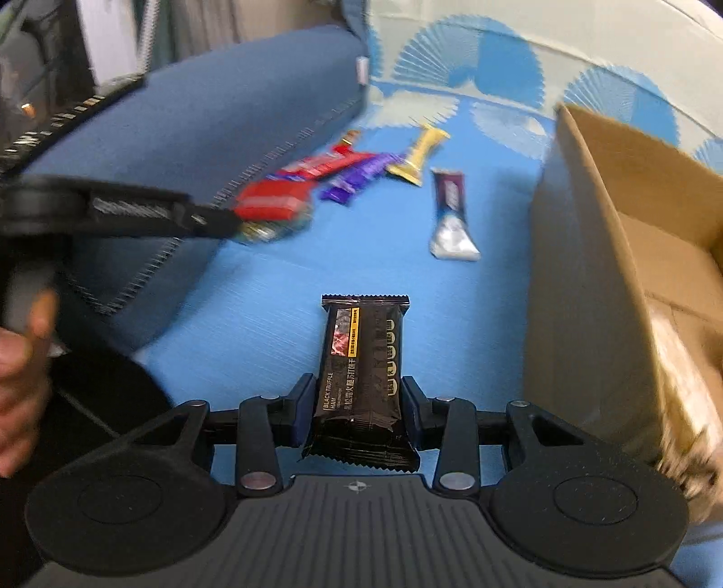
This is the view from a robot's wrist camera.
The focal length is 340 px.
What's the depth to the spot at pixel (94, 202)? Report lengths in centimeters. 8.8 centimeters
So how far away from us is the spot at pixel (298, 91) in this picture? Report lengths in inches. 14.1 inches
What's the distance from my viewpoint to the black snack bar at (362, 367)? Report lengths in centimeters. 14.5 centimeters
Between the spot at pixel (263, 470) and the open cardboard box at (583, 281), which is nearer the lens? the spot at pixel (263, 470)
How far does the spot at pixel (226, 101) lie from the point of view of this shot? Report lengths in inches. 10.6 inches
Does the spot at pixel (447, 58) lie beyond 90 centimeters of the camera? nope
